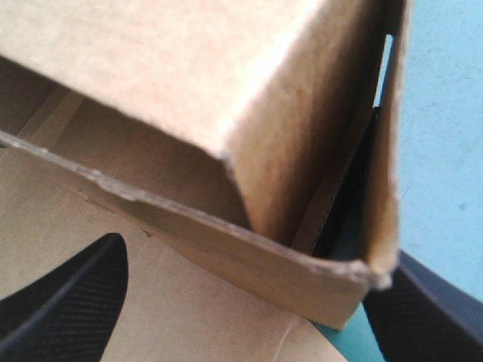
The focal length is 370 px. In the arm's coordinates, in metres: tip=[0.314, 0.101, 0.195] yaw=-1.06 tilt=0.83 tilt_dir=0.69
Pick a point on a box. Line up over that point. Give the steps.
Box: at (197, 186)
Going straight down, the gripper lands at: (274, 298)
Error right in the image ≈ -0.055 m
Error up in the image ≈ 0.077 m
Image right, in the arm's axes = (cos(yaw), sin(yaw)) = (cos(-1.06), sin(-1.06)) = (0.489, -0.872)
Image up, in the arm's axes = (-sin(yaw), cos(yaw)) = (0.872, 0.489)
Move = error right × image right + error up × image up = -0.055 × (0.489, -0.872) + 0.077 × (0.872, 0.489) = (0.040, 0.086) m
Target = tip + move = (0.314, 0.101) + (0.040, 0.086) = (0.354, 0.187) m
Length of the move = √(0.040² + 0.086²) = 0.095 m
Lined up already (within 0.02 m)? 0.095 ≥ 0.02, so no
